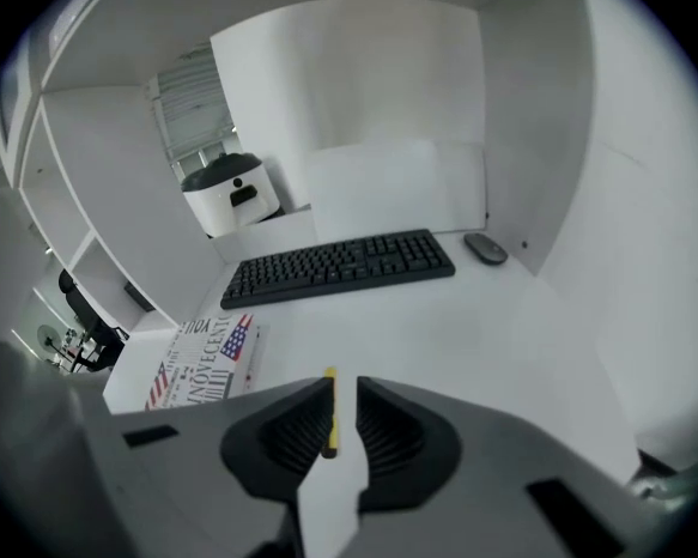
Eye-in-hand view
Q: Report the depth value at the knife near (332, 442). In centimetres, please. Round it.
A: The depth is 14 centimetres.
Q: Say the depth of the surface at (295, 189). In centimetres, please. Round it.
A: Around 108 centimetres.
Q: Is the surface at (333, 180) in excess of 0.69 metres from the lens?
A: no
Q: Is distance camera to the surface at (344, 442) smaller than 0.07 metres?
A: no
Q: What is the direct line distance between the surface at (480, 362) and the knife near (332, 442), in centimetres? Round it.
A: Close to 19 centimetres.
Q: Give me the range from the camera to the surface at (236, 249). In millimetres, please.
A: I'd say 420 millimetres.
